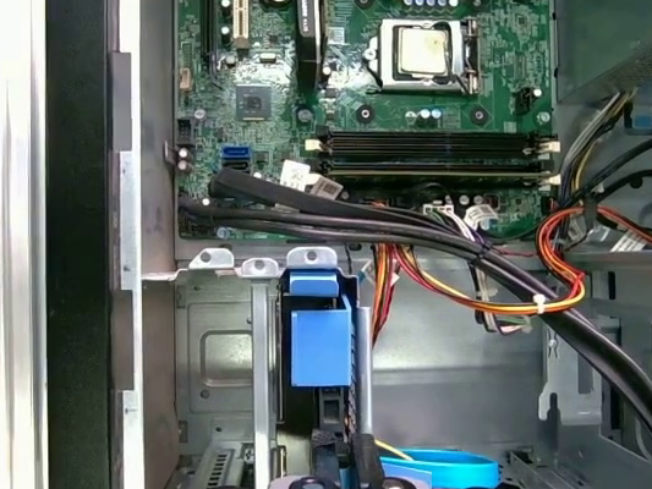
The range from the camera to the spot at pixel (169, 9) is 30 centimetres.
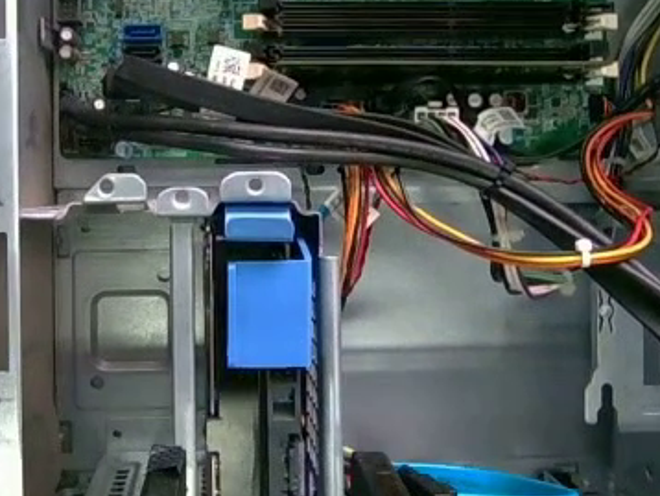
The range from the camera to the spot at pixel (321, 401) is 19 centimetres.
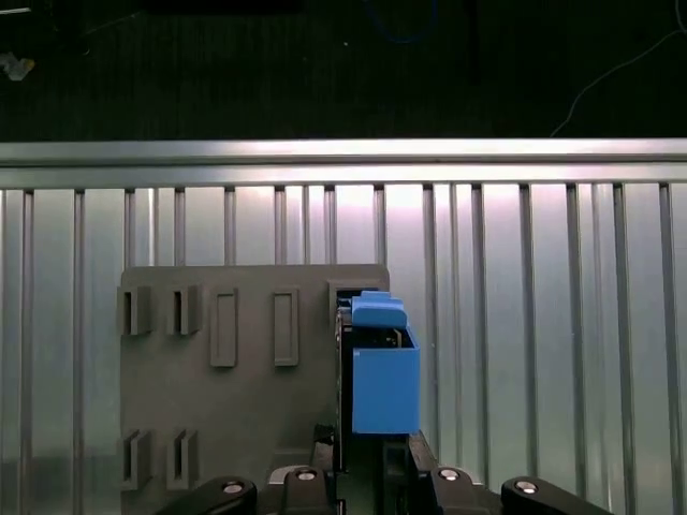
The range from the camera to the spot at pixel (502, 192) is 35 centimetres.
